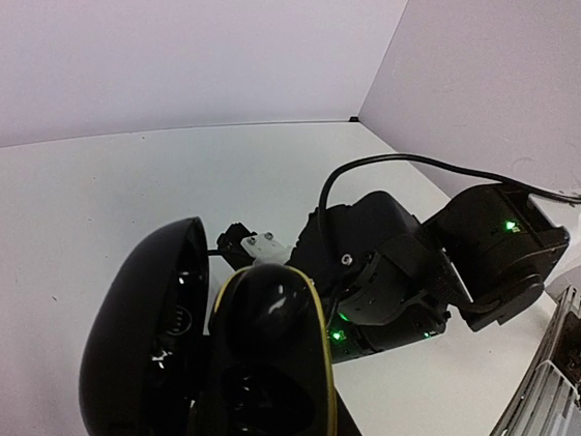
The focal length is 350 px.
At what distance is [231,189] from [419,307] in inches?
15.67

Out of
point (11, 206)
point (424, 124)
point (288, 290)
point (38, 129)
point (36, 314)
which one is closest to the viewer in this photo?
point (288, 290)

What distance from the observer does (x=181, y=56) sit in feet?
1.857

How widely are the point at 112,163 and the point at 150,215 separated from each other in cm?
13.6

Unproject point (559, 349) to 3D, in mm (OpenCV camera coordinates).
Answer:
(489, 240, 480)

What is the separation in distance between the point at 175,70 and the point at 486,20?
70.5 cm

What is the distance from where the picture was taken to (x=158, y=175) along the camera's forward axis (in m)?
0.514

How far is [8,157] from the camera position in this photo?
16.68 inches

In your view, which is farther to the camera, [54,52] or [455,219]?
[54,52]

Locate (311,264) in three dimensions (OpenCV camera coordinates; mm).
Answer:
(11, 25, 189)

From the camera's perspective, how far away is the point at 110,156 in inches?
19.99

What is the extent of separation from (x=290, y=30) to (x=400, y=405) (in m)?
0.689

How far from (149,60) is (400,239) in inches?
21.73

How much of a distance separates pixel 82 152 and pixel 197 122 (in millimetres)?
264

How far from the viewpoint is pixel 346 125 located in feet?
2.990

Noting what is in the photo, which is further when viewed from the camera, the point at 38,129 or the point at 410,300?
the point at 38,129

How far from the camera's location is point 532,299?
17.9 centimetres

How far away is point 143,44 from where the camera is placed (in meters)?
0.503

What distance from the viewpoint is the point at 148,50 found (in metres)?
0.518

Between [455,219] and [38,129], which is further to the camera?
[38,129]

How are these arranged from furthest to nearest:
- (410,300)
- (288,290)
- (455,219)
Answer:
(455,219)
(410,300)
(288,290)

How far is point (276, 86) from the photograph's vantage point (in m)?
0.749

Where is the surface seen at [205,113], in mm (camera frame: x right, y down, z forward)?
(-173, -215, 687)
